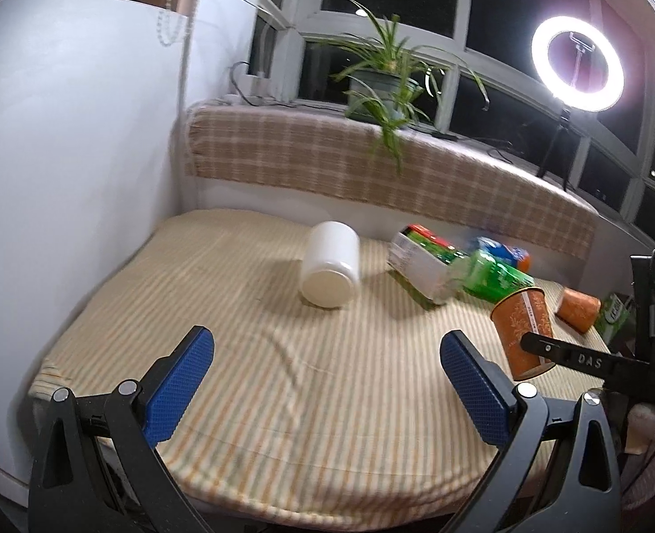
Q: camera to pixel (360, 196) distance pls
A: approx. 0.481 m
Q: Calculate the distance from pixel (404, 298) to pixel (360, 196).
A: approx. 0.209 m
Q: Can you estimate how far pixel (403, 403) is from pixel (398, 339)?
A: approx. 0.087 m
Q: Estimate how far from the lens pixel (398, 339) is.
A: approx. 0.309 m
